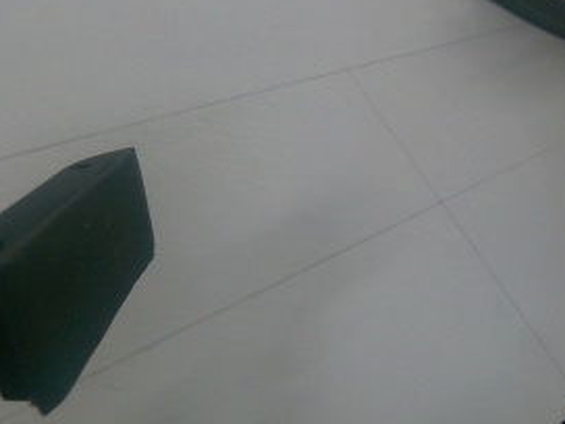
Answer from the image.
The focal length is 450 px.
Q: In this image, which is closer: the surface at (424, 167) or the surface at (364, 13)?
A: The nearer to the camera, of the surface at (424, 167) and the surface at (364, 13), is the surface at (424, 167).
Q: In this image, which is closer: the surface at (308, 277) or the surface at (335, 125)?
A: The nearer to the camera, of the surface at (308, 277) and the surface at (335, 125), is the surface at (308, 277).
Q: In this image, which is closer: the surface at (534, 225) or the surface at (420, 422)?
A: The nearer to the camera, of the surface at (534, 225) and the surface at (420, 422), is the surface at (420, 422).
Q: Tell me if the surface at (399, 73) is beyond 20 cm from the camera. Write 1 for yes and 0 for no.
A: 1
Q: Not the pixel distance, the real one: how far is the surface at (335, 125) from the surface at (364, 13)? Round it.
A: Measured in 3D, the distance from the surface at (335, 125) to the surface at (364, 13) is 10 cm.
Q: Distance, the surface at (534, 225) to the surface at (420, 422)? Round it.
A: The estimated distance from the surface at (420, 422) to the surface at (534, 225) is 12 cm.
